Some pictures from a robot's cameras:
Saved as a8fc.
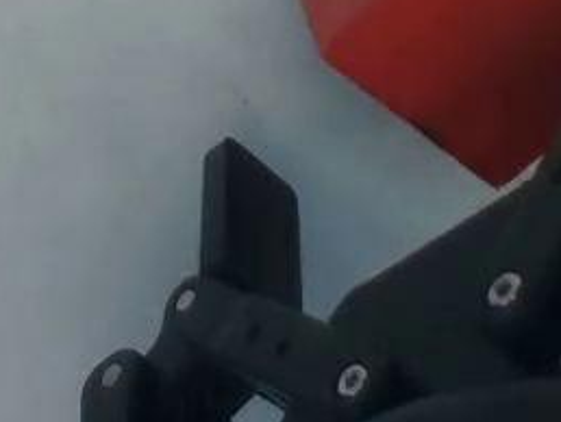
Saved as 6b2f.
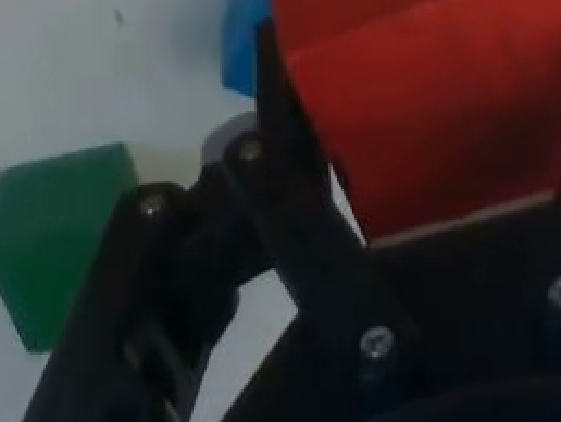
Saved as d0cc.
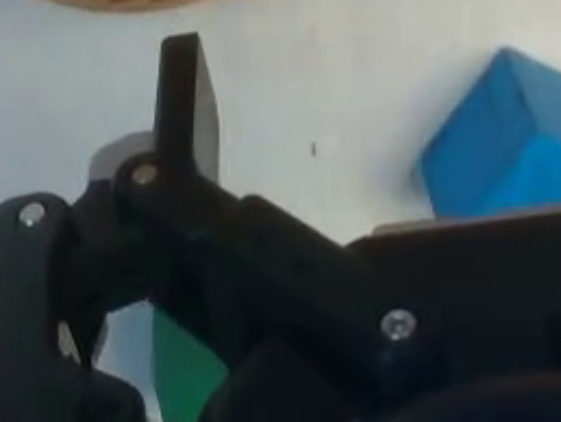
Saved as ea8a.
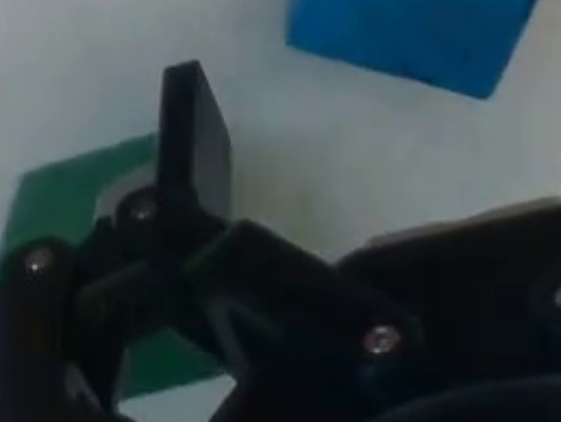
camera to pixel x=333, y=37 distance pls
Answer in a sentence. Pixel x=333, y=37 appears at a camera distance of 29 cm.
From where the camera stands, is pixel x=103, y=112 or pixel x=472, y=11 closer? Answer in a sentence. Measured from the camera, the closer of pixel x=103, y=112 and pixel x=472, y=11 is pixel x=472, y=11.
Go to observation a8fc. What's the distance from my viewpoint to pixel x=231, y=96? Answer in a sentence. The estimated depth of pixel x=231, y=96 from the camera is 29 cm.
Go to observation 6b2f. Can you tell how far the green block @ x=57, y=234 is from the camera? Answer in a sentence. Seen from the camera, the green block @ x=57, y=234 lies at a depth of 44 cm.
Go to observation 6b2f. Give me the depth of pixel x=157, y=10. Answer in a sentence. The camera is separated from pixel x=157, y=10 by 45 cm.
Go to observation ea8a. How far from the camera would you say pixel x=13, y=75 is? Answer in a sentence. In camera coordinates, pixel x=13, y=75 has a depth of 35 cm.
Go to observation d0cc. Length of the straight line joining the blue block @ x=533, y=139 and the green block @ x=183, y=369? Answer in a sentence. A string stretched from the blue block @ x=533, y=139 to the green block @ x=183, y=369 would measure 14 cm.
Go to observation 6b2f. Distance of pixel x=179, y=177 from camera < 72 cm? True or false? true
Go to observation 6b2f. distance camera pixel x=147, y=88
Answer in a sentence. Pixel x=147, y=88 has a depth from the camera of 46 cm.
